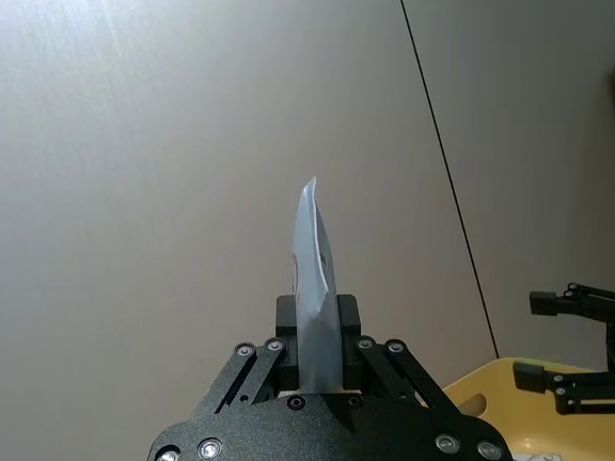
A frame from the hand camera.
> So how far away from us is the spot at pixel (136,414) in this picture? Measure in centimetres. A rough figure will do. Use a full sentence.
The spot at pixel (136,414) sits 40cm from the camera.
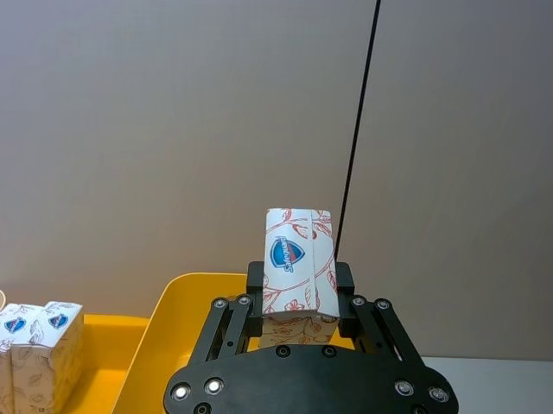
> So how far away from us is the spot at pixel (221,128) in this picture? Measure in centimetres. A rough figure will do. Use a full sentence.
The spot at pixel (221,128) sits 34cm from the camera.
